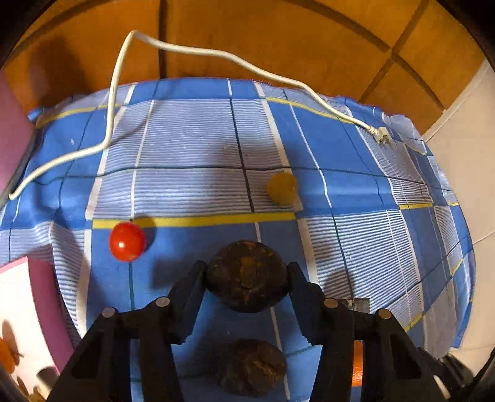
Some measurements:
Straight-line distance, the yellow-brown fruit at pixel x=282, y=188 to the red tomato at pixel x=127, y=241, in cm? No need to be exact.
I get 12 cm.

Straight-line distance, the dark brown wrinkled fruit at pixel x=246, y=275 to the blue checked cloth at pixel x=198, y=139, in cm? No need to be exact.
I get 13 cm.

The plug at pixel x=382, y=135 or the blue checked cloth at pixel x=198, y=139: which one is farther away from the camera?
The plug is farther.

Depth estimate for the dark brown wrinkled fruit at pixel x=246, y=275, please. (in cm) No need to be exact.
Maybe 10 cm.

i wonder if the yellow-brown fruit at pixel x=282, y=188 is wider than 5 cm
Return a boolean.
false

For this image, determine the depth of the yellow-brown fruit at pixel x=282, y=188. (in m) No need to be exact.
Approximately 0.14 m.

